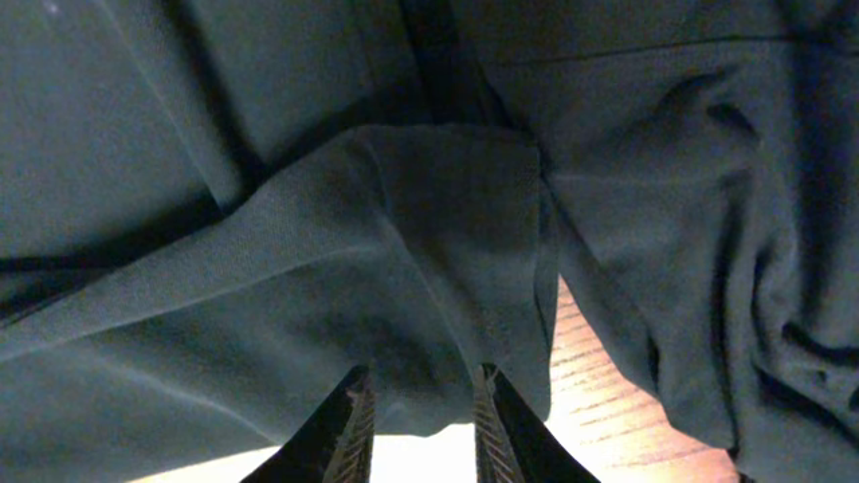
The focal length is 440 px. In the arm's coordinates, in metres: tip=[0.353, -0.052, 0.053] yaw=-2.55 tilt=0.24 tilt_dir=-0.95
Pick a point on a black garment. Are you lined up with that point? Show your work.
Black garment: pixel (269, 269)
Spot straight below the gripper: (426, 317)
Offset right in the picture ≈ -0.048 m
Offset up in the picture ≈ 0.018 m
Picture right, in the arm's axes = (cos(yaw), sin(yaw)) = (cos(-2.55), sin(-2.55)) = (-0.830, -0.558)
Picture up, in the arm's axes = (-sin(yaw), cos(yaw)) = (0.558, -0.830)
Move = offset right × picture right + offset up × picture up = -0.048 × (-0.830, -0.558) + 0.018 × (0.558, -0.830) = (0.050, 0.012) m
Target = tip + move = (0.353, -0.052) + (0.050, 0.012) = (0.403, -0.040) m
Length of the move = √(0.050² + 0.012²) = 0.051 m
Lined up (within 0.02 m)? 0.051 ≥ 0.02, so no
